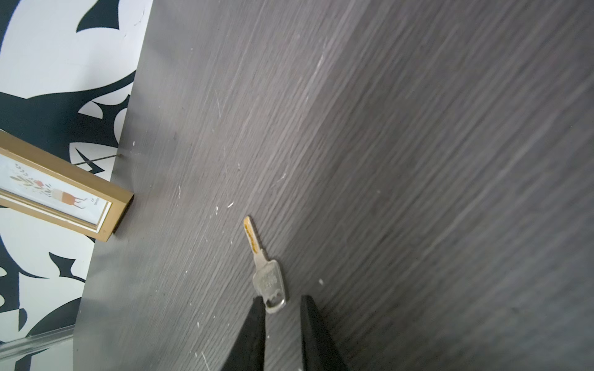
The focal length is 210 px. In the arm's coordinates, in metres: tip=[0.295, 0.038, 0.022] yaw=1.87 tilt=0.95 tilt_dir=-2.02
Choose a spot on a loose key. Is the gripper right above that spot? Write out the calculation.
Loose key: pixel (268, 279)
Going straight down, the gripper lands at: (297, 299)
Gap right in the image ≈ -0.018 m
Gap up in the image ≈ 0.006 m
Image right, in the arm's axes = (cos(yaw), sin(yaw)) = (cos(1.87), sin(1.87)) = (-0.295, 0.956)
Image up, in the arm's axes = (-sin(yaw), cos(yaw)) = (-0.956, -0.295)
Move = gap right × image right + gap up × image up = -0.018 × (-0.295, 0.956) + 0.006 × (-0.956, -0.295) = (0.000, -0.019) m
Target = tip + move = (0.295, 0.038) + (0.000, -0.019) = (0.295, 0.019) m
Length of the move = √(0.000² + (-0.019)²) = 0.019 m
Lined up (within 0.02 m)? 0.019 < 0.02, so yes
